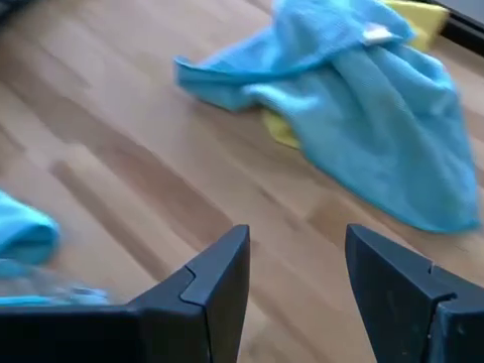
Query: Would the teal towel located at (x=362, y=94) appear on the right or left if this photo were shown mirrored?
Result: Left.
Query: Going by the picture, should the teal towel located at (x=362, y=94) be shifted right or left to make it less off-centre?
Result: Left.
